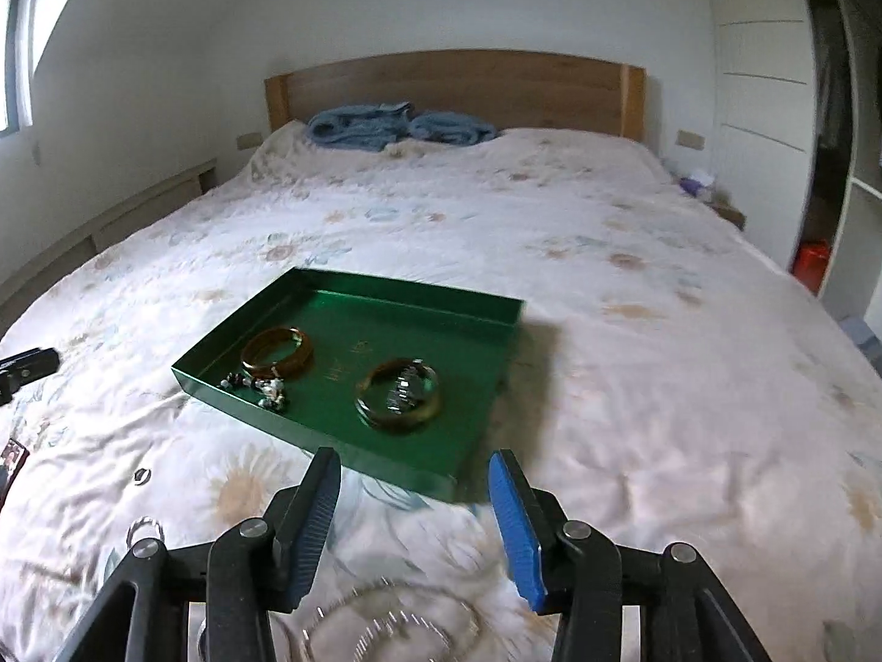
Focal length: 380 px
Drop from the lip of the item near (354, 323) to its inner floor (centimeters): 3
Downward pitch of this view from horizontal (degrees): 35
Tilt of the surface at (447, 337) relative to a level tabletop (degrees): 2
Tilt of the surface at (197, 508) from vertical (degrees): 90
